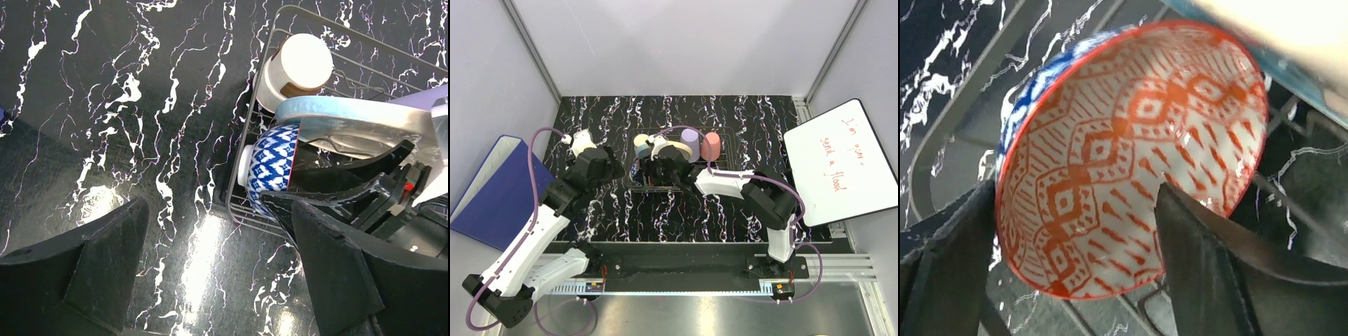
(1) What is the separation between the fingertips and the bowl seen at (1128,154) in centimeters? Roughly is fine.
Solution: 3
